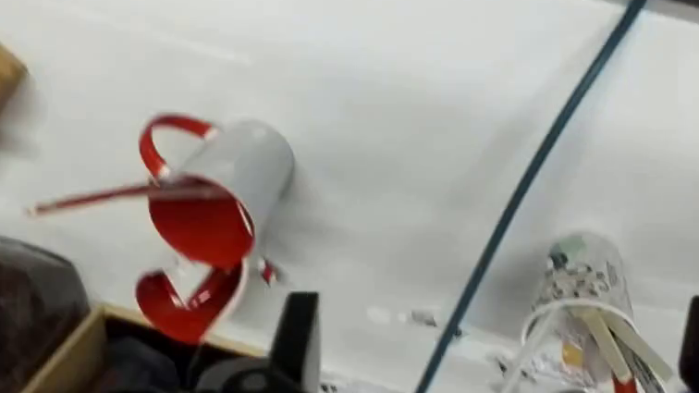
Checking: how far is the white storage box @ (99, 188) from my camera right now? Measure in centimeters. This photo doesn't show any white storage box.
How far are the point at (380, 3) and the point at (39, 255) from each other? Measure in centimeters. roughly 50.7 centimetres
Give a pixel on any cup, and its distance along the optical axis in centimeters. (582, 272), 51.2 centimetres
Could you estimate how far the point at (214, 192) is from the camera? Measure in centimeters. Maybe 57.9 centimetres.
